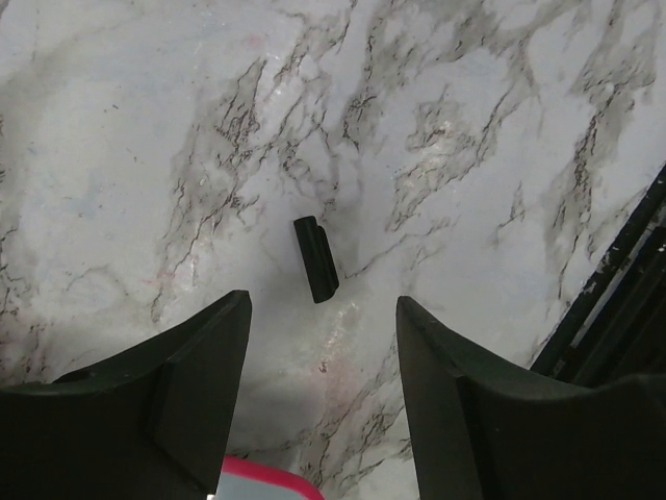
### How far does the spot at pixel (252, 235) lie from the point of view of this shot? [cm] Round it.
approx. 20 centimetres

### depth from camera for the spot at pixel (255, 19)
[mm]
approx. 183 millimetres

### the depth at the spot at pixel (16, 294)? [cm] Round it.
approx. 19 centimetres

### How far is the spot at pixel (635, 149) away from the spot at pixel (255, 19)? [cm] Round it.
approx. 21 centimetres

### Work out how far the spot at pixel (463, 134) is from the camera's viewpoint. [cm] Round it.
approx. 20 centimetres

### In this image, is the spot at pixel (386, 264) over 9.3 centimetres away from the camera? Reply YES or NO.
YES

